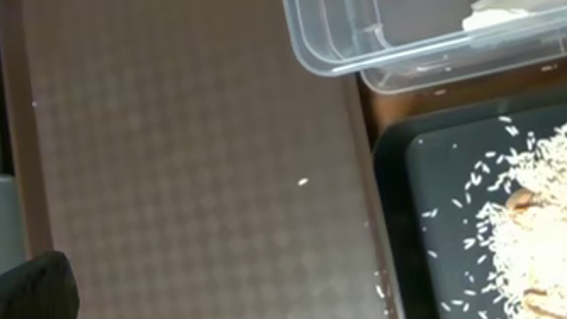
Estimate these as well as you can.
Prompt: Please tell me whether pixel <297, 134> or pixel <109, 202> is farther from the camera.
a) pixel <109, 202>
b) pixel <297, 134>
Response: a

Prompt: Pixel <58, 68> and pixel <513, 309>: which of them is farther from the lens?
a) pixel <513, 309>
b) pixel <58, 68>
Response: b

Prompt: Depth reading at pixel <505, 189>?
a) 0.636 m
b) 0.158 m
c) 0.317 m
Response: c

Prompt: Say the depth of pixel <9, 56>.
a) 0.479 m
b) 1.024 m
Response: a

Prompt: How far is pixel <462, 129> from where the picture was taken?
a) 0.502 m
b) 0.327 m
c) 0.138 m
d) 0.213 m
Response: b

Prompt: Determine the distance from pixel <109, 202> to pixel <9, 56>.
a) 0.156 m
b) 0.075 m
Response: a

